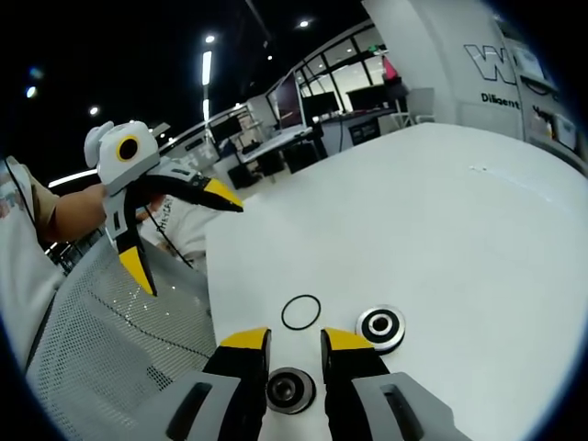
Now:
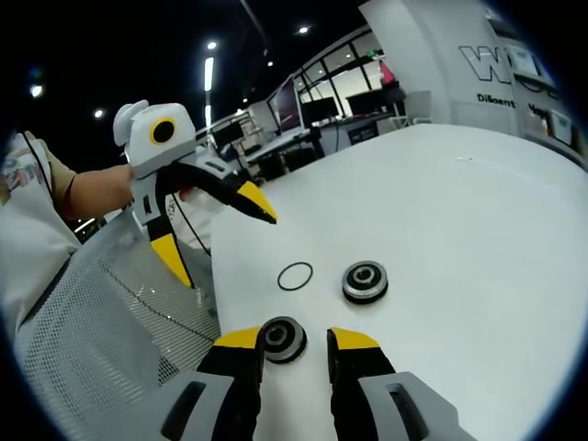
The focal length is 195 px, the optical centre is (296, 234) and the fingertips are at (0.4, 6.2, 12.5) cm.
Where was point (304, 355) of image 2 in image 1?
[313, 405]
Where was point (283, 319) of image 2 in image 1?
[289, 371]
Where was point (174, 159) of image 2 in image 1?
[141, 173]
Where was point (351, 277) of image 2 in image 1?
[366, 325]
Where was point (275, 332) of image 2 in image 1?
[281, 386]
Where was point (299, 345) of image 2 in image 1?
[309, 400]
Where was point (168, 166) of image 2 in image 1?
[136, 180]
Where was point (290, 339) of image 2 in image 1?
[299, 395]
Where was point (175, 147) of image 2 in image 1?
[140, 162]
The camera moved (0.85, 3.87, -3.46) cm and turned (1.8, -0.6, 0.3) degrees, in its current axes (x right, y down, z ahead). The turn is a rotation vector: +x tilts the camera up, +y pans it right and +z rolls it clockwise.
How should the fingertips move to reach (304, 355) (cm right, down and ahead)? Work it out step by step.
Match in image 1: (313, 405)
Lens distortion: too large to triangulate
Estimated depth: about 13.9 cm
Right of the camera: about 0.7 cm
Down from the camera: about 10.1 cm
Offset = (right, down, depth) - fingertips = (0.7, 10.1, 13.9) - (0.4, 6.2, 12.5) = (0.3, 3.9, 1.4) cm
Between the fingers? no
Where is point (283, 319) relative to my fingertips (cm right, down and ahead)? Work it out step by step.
Match in image 1: (289, 371)
Lens distortion: too large to triangulate
Estimated depth: about 15.8 cm
Right of the camera: about -1.1 cm
Down from the camera: about 7.4 cm
Offset = (right, down, depth) - fingertips = (-1.1, 7.4, 15.8) - (0.4, 6.2, 12.5) = (-1.5, 1.2, 3.3) cm
Between the fingers? no
